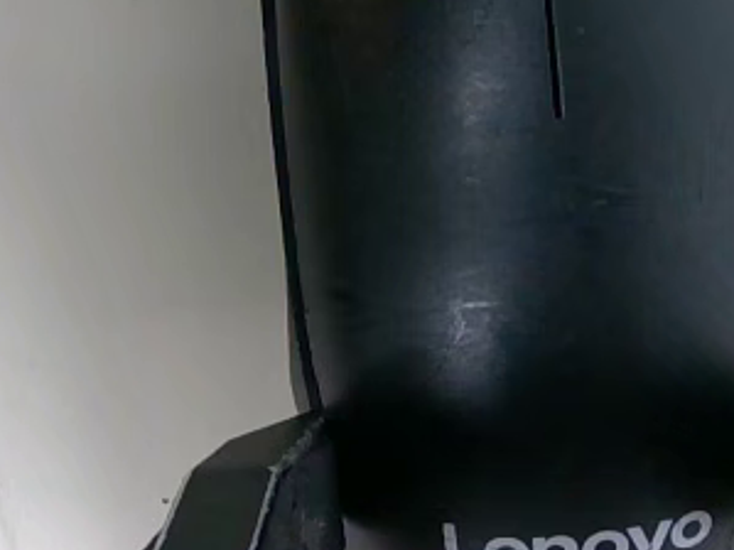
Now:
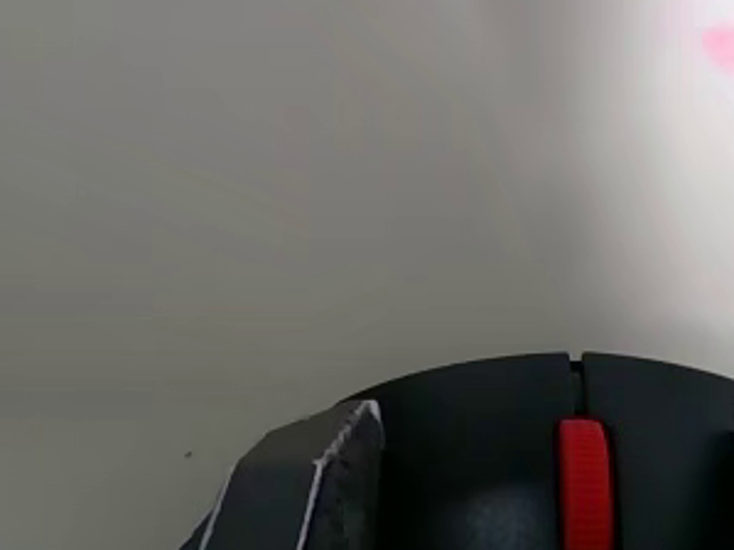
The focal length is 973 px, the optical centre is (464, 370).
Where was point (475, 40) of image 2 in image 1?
out of view
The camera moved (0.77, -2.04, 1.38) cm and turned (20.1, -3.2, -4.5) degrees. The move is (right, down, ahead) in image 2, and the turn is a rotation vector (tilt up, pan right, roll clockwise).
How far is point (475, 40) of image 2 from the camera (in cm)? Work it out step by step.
Match in image 1: out of view, so can't triangulate
Estimated depth ~ 12.7 cm
